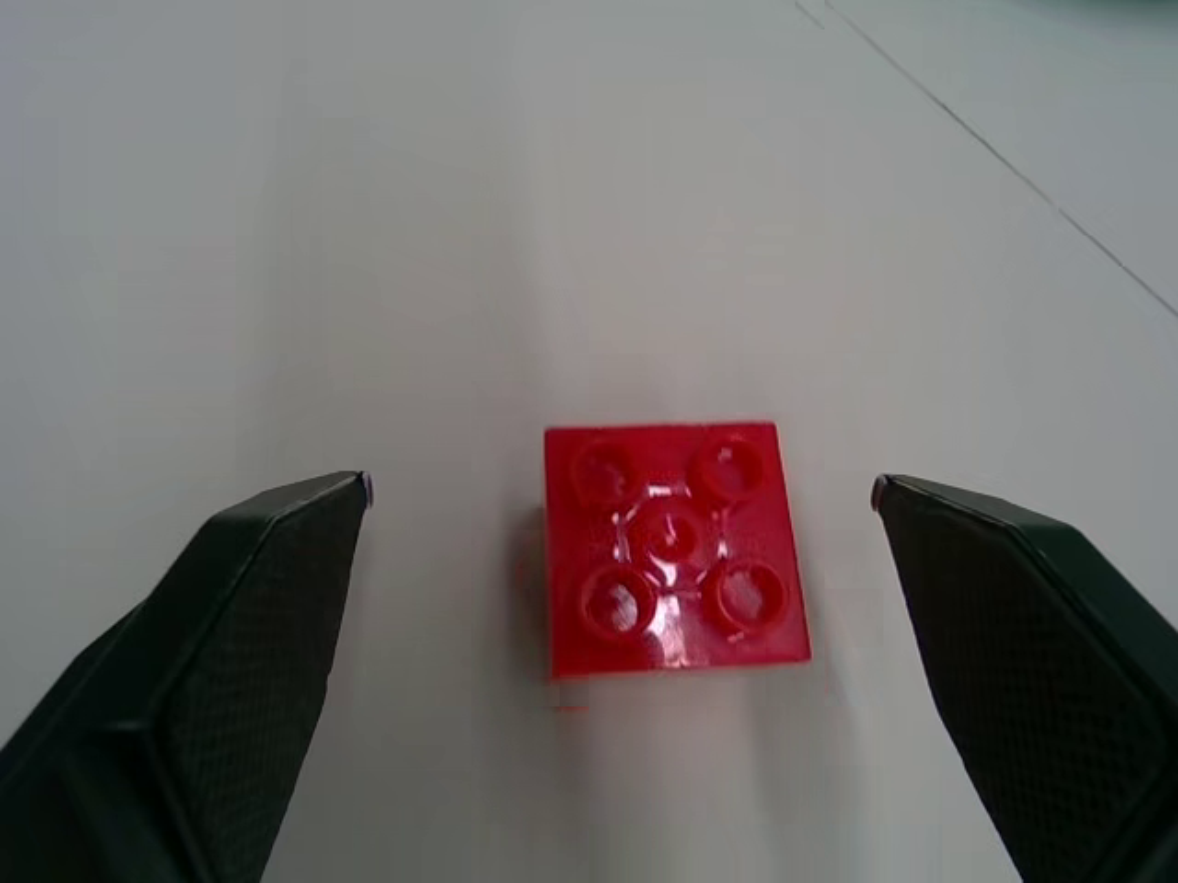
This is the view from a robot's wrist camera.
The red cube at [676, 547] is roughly 3.3 centimeters across.
